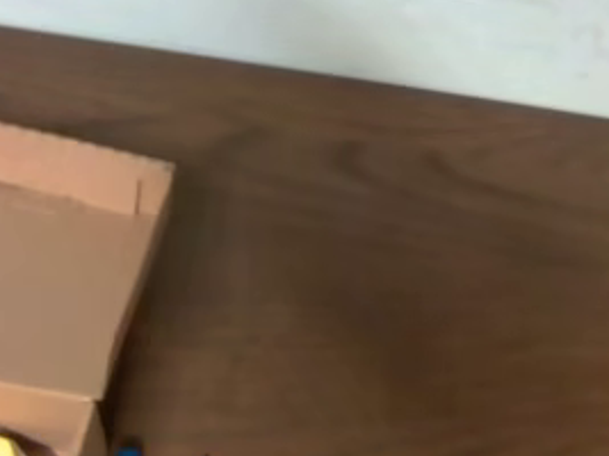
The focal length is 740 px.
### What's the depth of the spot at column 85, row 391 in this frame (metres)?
0.360 metres

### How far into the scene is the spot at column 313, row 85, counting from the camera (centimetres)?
61.1 centimetres

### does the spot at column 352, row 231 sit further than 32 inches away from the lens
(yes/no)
No

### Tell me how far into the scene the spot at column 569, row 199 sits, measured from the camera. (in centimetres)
59.4 centimetres

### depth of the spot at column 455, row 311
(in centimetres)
52.5 centimetres

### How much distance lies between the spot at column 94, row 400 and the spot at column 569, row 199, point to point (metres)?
0.408 metres

